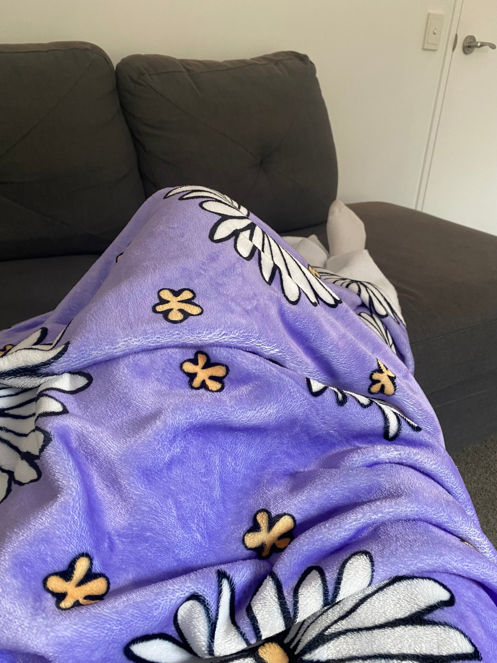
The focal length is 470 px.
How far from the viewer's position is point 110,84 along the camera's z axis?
1120 mm

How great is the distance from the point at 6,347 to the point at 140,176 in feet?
2.24

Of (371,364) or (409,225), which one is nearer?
(371,364)

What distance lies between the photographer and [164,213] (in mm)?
637

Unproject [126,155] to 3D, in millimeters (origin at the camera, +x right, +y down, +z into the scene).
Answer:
(-298, -429, 1141)

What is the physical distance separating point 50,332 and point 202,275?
0.24 meters

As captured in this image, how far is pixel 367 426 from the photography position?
1.63 ft

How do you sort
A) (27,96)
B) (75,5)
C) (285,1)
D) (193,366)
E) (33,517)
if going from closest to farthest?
(33,517) → (193,366) → (27,96) → (75,5) → (285,1)

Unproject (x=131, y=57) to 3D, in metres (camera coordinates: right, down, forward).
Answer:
(-0.29, -0.68, 1.16)

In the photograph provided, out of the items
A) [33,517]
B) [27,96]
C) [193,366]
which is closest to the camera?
[33,517]

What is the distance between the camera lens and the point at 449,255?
114cm

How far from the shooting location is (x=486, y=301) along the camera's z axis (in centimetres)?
96

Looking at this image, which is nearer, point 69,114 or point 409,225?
point 69,114

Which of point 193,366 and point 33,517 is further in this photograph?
point 193,366

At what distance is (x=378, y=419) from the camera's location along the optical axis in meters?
0.50

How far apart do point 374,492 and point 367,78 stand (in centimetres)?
164

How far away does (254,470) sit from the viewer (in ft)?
1.53

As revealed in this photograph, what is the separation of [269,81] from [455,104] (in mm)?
1026

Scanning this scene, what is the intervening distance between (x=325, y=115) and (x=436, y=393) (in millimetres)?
861

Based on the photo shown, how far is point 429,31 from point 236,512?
1.87 m

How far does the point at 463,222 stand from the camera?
2.21 m

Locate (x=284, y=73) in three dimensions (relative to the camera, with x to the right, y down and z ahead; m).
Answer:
(0.10, -0.70, 1.27)

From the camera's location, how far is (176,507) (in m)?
0.42
